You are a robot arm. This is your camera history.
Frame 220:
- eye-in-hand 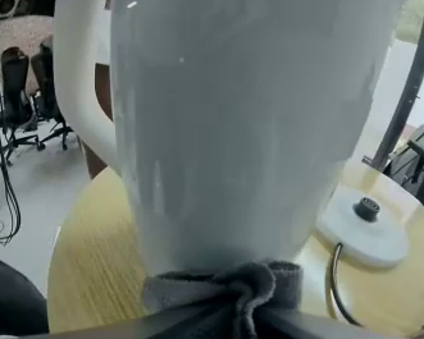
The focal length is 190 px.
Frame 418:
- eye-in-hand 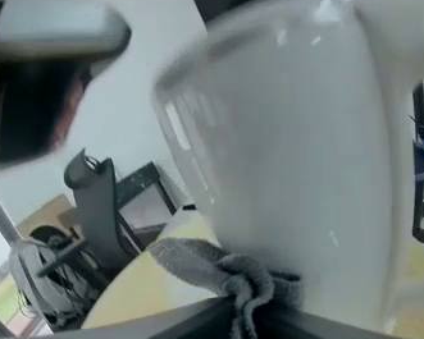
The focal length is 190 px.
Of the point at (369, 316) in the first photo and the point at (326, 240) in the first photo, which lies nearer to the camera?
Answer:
point at (369, 316) in the first photo
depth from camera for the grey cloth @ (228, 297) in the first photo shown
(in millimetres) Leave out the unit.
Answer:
86
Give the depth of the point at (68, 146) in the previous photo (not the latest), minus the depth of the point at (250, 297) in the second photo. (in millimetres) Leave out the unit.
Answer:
1985
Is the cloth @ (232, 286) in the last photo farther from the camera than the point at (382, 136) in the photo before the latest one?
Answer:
no
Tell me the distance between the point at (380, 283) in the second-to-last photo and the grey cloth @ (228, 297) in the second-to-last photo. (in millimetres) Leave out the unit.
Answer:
157
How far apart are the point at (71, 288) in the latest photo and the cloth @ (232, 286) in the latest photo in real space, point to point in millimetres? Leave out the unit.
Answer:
881
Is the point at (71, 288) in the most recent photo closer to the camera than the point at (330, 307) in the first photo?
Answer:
no
